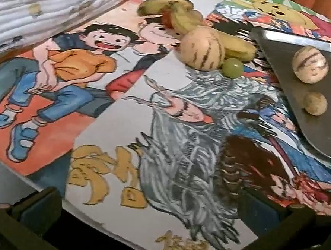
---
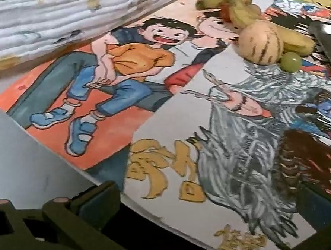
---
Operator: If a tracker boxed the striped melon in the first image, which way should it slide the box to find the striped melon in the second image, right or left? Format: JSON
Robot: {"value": "right"}
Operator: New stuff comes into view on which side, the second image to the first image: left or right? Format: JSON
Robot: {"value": "right"}
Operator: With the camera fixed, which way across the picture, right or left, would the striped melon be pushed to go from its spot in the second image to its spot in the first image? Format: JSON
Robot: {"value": "left"}
